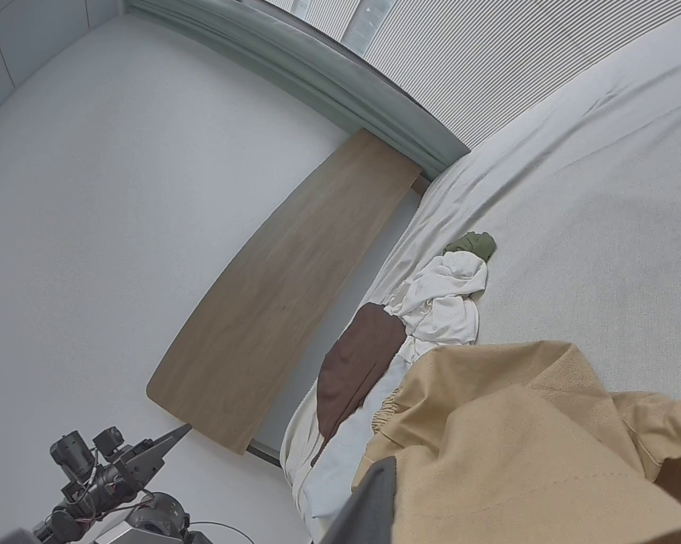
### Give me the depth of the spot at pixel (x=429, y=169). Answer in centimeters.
134.1 centimeters

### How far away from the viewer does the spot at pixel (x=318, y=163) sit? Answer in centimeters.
132.6 centimeters

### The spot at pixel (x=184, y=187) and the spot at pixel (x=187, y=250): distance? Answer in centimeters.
27.8 centimeters

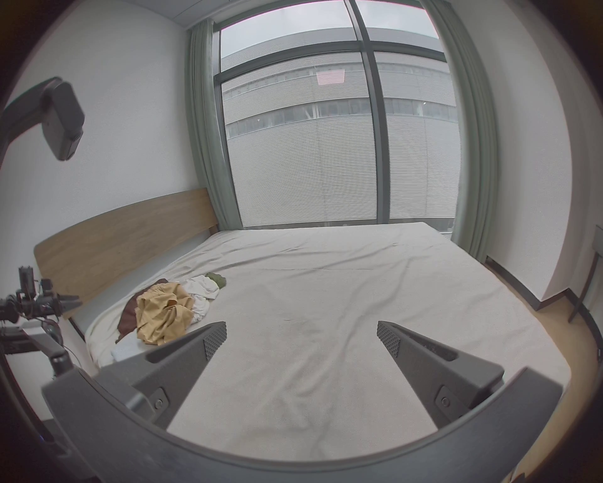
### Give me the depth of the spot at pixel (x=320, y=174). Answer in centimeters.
136.8 centimeters

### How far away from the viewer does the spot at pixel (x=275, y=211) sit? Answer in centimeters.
154.8 centimeters

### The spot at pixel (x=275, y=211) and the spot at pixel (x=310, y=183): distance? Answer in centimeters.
42.5 centimeters

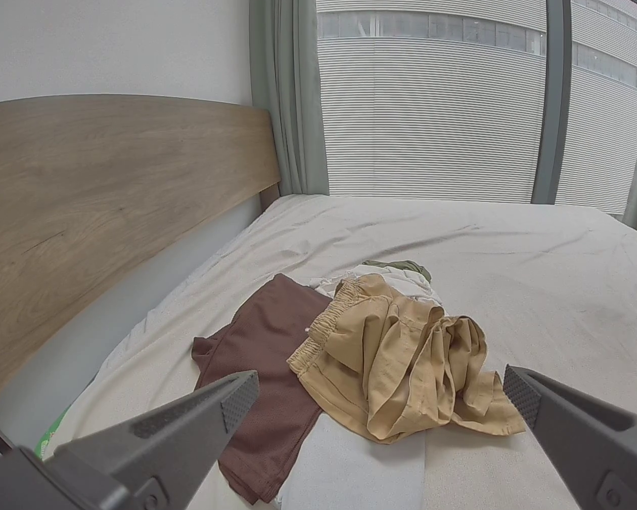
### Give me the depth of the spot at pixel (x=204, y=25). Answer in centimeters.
76.8 centimeters

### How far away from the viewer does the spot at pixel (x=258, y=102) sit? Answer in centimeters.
126.4 centimeters

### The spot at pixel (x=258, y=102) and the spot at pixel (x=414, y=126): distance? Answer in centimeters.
85.7 centimeters

